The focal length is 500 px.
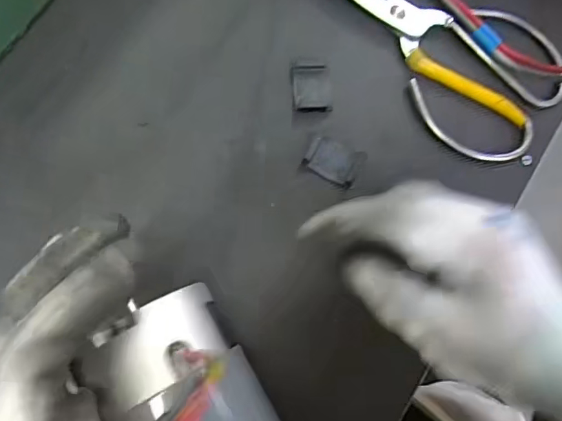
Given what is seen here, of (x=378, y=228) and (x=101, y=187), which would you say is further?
(x=101, y=187)

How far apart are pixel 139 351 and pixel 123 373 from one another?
1.1 cm

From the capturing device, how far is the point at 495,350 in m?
0.203

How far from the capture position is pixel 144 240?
0.983 ft

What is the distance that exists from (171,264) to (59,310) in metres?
0.141

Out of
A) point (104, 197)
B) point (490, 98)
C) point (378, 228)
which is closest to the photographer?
point (378, 228)

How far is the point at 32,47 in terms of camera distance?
1.100ft

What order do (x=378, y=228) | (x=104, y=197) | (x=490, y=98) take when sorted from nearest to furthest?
(x=378, y=228), (x=104, y=197), (x=490, y=98)

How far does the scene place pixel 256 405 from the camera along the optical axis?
0.813 feet

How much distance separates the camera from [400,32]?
0.346 meters

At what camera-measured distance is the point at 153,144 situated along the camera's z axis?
1.056 feet

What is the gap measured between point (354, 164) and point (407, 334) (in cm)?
13.4

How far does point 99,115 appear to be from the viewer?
1.064ft

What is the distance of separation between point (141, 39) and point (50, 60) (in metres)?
0.062

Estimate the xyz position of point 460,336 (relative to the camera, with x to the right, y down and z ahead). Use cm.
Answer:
(7.5, 5.3, 20.8)

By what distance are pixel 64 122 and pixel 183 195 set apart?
9.2 centimetres

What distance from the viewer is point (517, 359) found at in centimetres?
20.2

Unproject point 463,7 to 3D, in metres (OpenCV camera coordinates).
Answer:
(0.128, -0.142, 0.346)

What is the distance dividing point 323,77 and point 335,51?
0.021 m

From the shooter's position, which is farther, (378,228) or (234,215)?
(234,215)

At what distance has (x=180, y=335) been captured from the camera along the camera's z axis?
22.8cm

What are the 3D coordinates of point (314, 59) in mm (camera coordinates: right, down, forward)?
(23, -104, 341)

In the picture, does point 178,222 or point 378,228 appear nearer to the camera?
point 378,228
